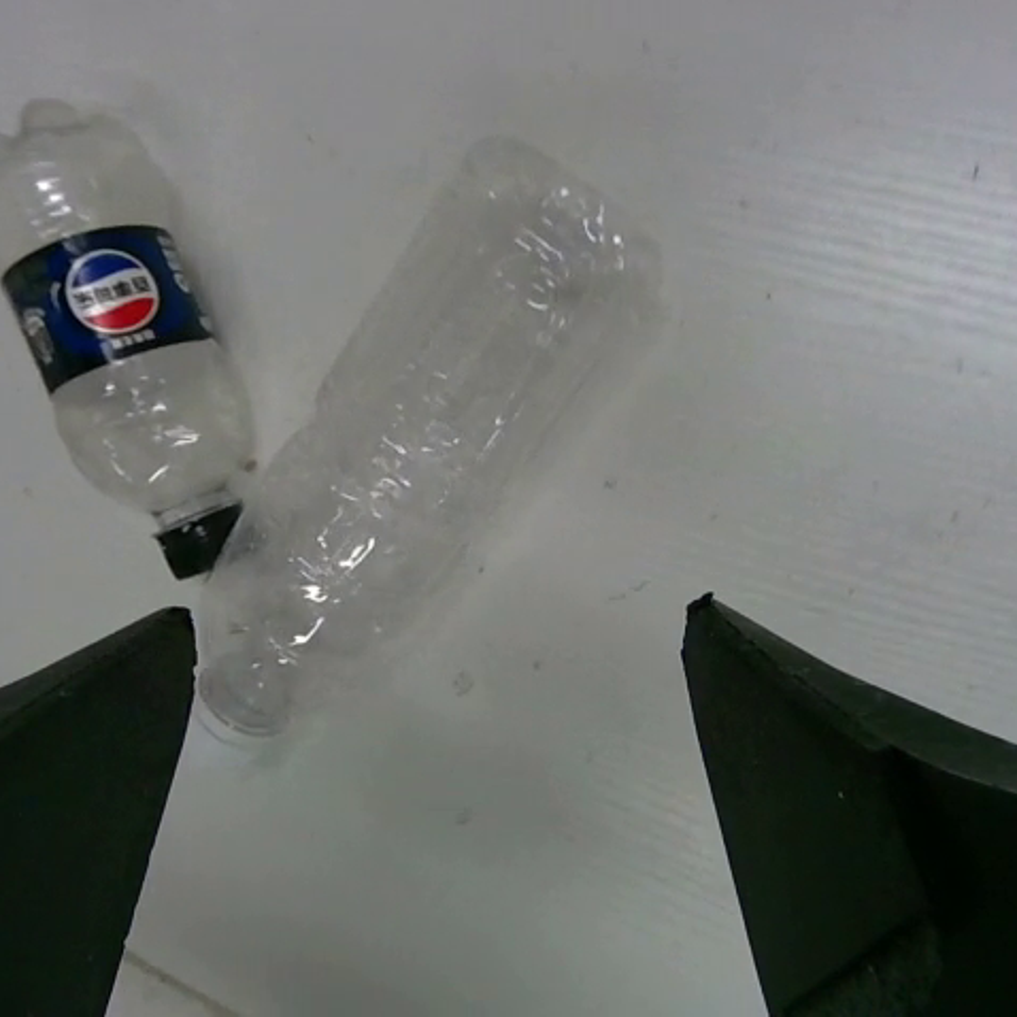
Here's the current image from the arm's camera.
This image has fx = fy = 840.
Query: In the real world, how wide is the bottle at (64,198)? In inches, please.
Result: Just about 2.1 in.
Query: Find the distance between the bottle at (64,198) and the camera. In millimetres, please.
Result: I'd say 262 mm.
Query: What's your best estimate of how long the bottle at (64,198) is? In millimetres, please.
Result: Around 161 mm long.
